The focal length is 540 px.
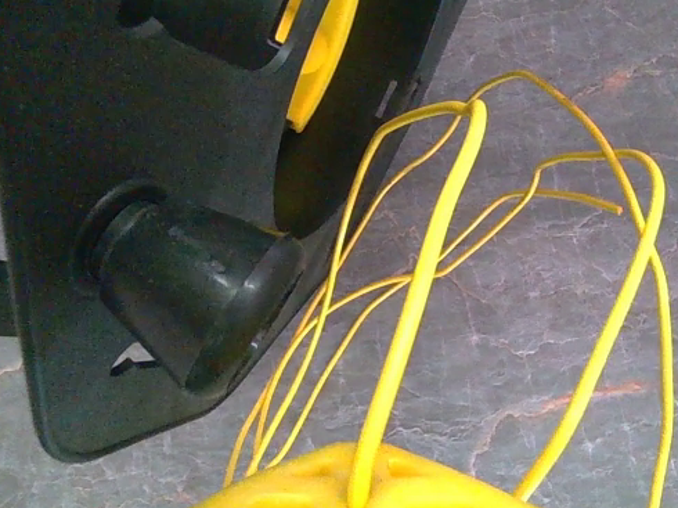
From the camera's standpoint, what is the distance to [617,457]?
0.26m

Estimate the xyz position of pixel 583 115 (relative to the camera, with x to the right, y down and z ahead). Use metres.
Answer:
(0.134, -0.076, 0.292)

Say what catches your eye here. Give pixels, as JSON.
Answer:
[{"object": "cables", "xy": [421, 285]}]

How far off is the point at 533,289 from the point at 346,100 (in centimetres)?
13.9

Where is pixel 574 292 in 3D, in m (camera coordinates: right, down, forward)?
(0.125, 0.021, 0.280)

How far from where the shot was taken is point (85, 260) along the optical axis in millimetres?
87

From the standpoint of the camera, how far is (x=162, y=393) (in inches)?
5.46

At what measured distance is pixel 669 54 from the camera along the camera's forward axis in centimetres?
29.5

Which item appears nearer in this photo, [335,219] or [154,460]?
[335,219]

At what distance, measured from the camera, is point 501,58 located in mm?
306

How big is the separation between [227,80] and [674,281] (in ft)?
0.88

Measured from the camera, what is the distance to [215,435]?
0.29 m

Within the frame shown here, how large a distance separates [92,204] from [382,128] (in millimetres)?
169

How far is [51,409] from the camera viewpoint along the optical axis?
10.1cm

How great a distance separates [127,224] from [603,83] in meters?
0.29

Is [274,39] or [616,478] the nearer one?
[274,39]

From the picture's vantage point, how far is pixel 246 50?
0.11 m

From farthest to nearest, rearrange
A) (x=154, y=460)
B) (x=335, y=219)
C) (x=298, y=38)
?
(x=154, y=460) → (x=335, y=219) → (x=298, y=38)
